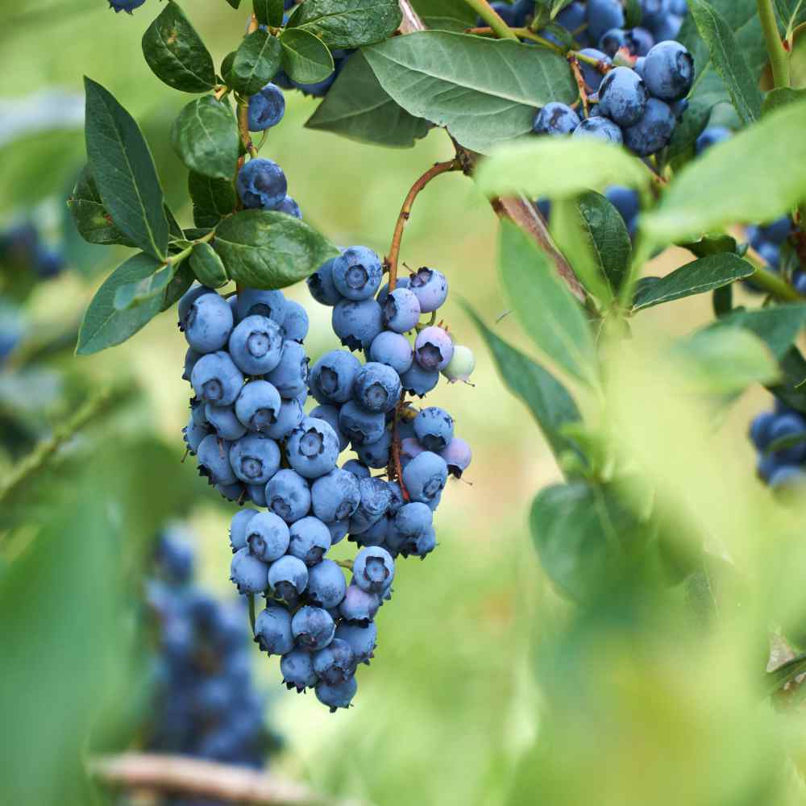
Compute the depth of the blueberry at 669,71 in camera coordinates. around 42.7 cm
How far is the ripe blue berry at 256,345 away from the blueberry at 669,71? around 13.4 cm
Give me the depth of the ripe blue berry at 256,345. around 37.9 cm
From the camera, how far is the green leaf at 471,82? around 42.6 cm
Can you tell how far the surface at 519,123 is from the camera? around 43.4 cm
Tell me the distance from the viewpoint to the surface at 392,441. around 41.8 cm
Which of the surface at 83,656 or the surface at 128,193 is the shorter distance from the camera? the surface at 83,656
